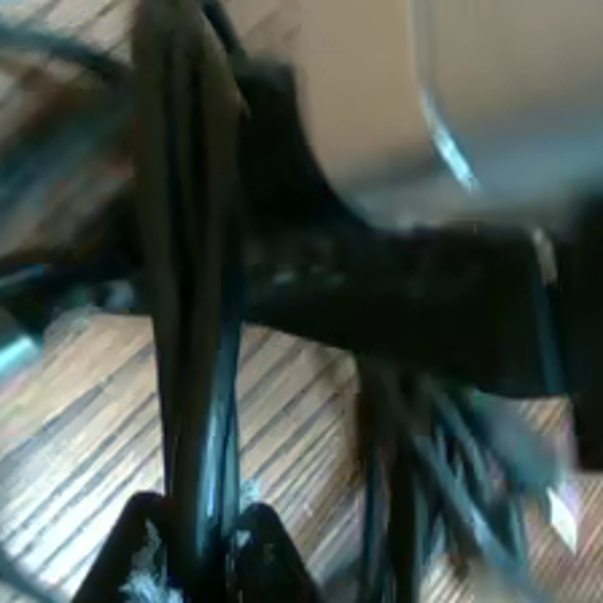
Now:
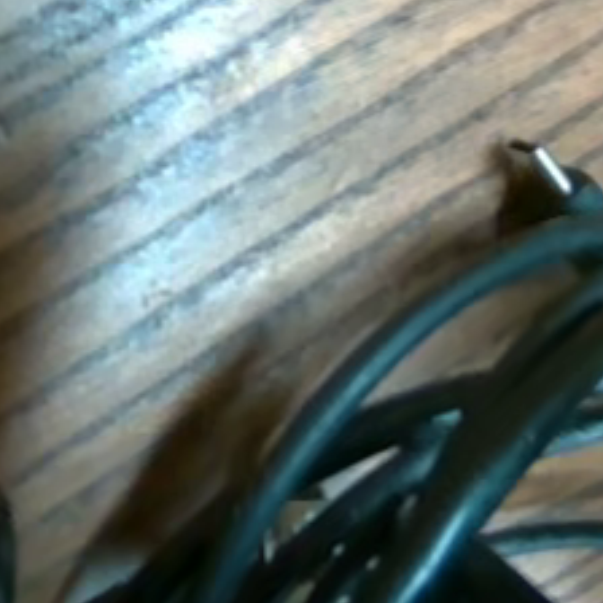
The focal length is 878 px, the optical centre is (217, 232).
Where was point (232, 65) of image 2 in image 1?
out of view
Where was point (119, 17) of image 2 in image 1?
out of view
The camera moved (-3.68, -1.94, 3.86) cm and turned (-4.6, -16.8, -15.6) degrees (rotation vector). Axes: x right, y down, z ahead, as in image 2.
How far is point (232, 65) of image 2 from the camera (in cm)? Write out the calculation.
Match in image 1: out of view, so can't triangulate
Estimated depth ≈ 10.0 cm
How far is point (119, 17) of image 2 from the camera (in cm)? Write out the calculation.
Match in image 1: out of view, so can't triangulate
Estimated depth ≈ 9.5 cm
